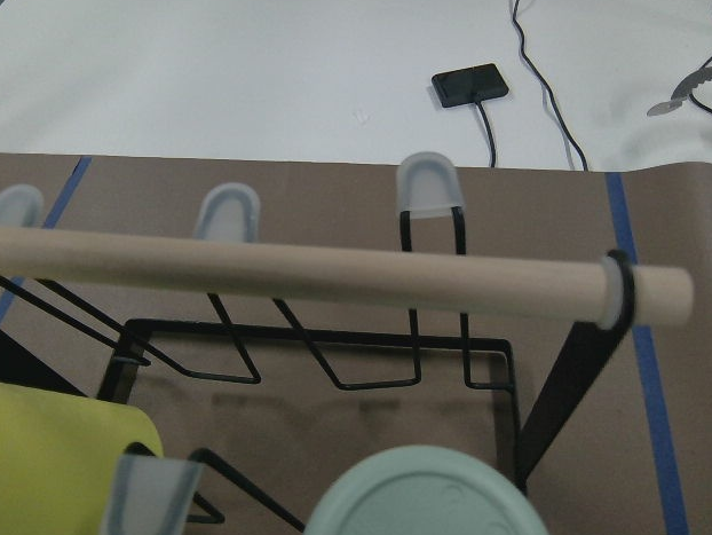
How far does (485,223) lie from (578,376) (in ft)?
0.697

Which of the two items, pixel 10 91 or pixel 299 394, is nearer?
pixel 299 394

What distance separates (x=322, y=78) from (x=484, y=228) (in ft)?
1.190

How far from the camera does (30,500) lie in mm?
148

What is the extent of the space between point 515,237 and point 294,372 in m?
0.165

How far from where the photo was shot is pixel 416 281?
12.5cm

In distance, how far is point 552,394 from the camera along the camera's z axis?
0.598ft

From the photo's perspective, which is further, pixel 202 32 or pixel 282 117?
pixel 202 32

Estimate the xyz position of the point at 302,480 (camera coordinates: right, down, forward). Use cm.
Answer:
(-2.7, 10.9, 27.1)

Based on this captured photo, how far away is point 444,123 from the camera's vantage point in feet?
1.857

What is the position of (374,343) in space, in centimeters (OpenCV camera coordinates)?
(1.1, 4.3, 30.5)

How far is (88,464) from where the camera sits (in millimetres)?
164

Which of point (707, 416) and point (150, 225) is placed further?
point (150, 225)

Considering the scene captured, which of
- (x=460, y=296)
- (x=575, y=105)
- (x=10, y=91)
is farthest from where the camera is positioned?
(x=10, y=91)

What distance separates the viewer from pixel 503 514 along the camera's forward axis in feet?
0.385

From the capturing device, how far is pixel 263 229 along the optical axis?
0.371 m

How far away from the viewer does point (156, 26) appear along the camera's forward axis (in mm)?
730

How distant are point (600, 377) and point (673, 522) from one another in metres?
0.075

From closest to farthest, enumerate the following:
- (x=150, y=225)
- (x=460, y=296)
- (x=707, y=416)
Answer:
(x=460, y=296) < (x=707, y=416) < (x=150, y=225)

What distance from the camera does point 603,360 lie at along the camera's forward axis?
0.434ft

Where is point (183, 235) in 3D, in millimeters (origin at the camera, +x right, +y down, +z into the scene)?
(-121, -23, 375)

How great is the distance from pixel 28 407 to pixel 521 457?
199mm

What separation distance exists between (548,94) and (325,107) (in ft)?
0.802
